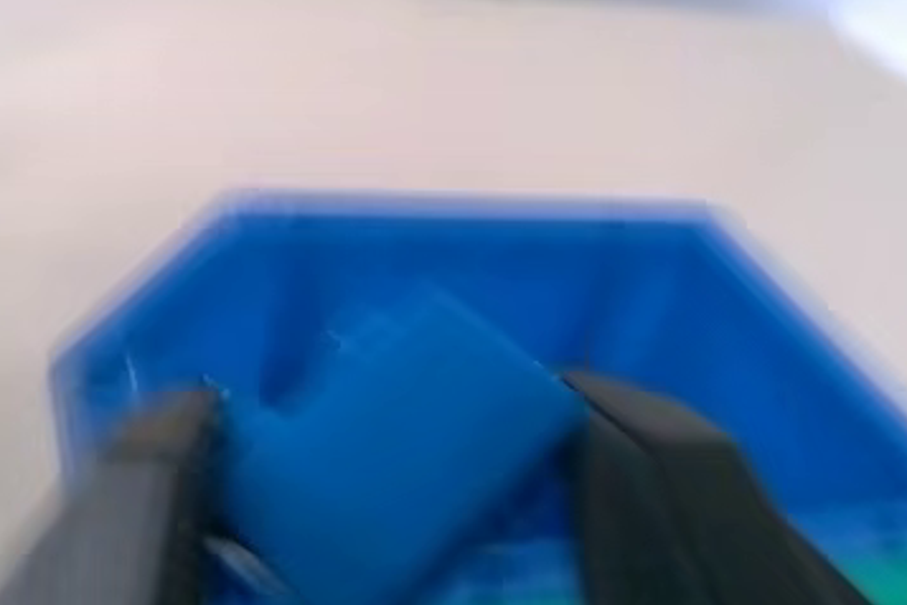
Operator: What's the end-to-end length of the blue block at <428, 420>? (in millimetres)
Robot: 29 mm.
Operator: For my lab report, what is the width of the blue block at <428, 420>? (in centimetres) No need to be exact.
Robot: 2 cm.
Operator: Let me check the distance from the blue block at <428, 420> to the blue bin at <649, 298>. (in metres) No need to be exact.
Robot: 0.21 m.
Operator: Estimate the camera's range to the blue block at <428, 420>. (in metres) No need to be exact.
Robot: 0.09 m.
